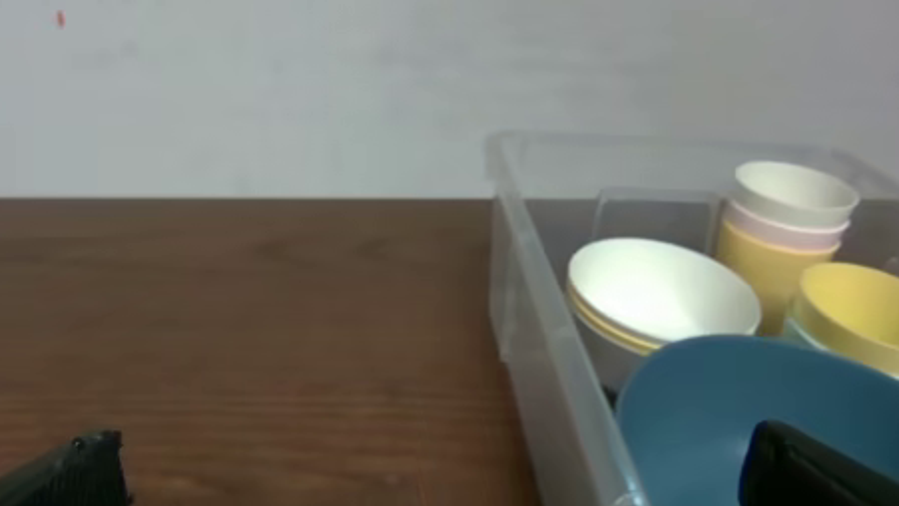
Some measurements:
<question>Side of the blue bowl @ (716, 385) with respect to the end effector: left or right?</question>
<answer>Easy: right.</answer>
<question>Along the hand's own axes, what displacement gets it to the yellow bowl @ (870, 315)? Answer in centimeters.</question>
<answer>Go 24.3 cm to the right, 12.2 cm down and 22.1 cm forward.</answer>
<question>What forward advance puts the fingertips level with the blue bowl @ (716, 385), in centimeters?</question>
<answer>The blue bowl @ (716, 385): 18.5 cm.</answer>
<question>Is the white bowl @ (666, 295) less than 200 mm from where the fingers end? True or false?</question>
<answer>false</answer>
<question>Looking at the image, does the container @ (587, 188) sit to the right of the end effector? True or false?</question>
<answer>true</answer>
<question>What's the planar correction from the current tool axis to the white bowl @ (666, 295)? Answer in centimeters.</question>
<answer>The sideways and vertical offset from the gripper's axis to the white bowl @ (666, 295) is 16.3 cm to the right and 15.6 cm down.</answer>
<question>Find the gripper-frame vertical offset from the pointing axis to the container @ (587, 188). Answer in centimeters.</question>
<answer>In gripper coordinates, the vertical correction needed to align with the container @ (587, 188) is 10.7 cm down.</answer>
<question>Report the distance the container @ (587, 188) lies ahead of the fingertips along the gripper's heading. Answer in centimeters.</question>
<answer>Still 36.7 cm.</answer>
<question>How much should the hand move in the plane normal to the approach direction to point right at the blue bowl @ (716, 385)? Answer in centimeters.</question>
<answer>Aligning the claw with the blue bowl @ (716, 385) in the tool frame takes 14.8 cm to the right and 13.9 cm down.</answer>
